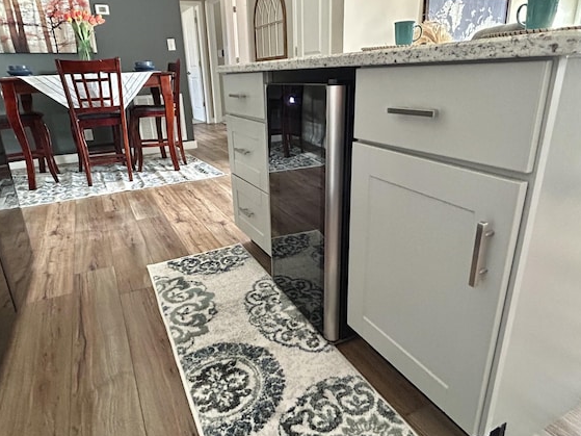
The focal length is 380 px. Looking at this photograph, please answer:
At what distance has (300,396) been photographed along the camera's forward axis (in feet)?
3.34

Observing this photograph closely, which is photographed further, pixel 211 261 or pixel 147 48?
pixel 147 48

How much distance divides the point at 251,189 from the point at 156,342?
726 mm

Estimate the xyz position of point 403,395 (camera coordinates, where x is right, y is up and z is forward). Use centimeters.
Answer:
(30, -47, 102)

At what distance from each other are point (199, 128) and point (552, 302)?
6.12m

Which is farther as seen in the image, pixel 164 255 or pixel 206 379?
pixel 164 255

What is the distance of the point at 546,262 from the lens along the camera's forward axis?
67 centimetres

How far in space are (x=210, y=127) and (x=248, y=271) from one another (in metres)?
5.12

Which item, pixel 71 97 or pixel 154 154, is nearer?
pixel 71 97

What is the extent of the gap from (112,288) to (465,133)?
4.76 ft

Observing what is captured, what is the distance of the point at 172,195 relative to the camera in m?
2.79

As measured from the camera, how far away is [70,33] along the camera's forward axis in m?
3.66

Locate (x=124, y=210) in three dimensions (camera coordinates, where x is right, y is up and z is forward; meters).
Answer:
(-1.11, 0.05, 2.49)

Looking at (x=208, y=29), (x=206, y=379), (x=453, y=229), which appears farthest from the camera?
(x=208, y=29)

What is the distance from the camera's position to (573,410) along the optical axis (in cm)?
97

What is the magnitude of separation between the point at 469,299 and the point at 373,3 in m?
3.60

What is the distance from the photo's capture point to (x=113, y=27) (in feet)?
12.7

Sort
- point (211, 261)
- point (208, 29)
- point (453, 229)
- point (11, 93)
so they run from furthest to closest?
point (208, 29)
point (11, 93)
point (211, 261)
point (453, 229)

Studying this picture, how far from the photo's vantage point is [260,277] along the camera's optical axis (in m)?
1.62

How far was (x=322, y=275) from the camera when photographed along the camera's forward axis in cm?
117

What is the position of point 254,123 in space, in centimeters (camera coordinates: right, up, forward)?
(-14, 37, 147)

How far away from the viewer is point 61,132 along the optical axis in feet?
12.6

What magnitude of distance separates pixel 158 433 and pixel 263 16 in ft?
15.9
